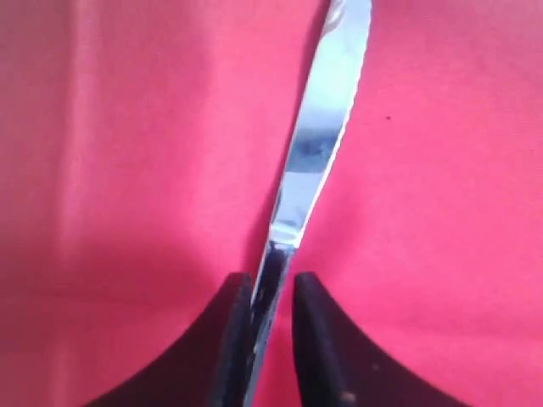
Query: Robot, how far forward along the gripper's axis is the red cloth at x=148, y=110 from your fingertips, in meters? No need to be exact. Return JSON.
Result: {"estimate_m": 0.04}
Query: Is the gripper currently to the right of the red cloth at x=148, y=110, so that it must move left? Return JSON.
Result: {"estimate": true}
